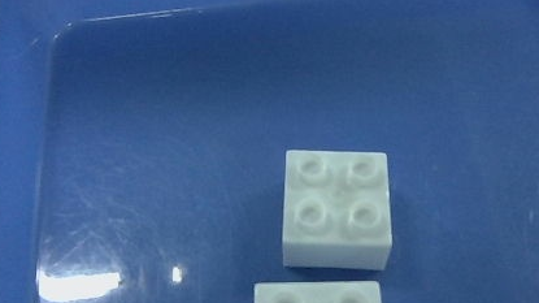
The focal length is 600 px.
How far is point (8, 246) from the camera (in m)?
0.190
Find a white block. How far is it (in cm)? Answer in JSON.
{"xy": [337, 193], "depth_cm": 18.6}
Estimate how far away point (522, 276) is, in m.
0.191
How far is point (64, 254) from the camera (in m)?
0.198
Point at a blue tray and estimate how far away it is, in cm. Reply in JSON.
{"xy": [488, 34], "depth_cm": 24.5}
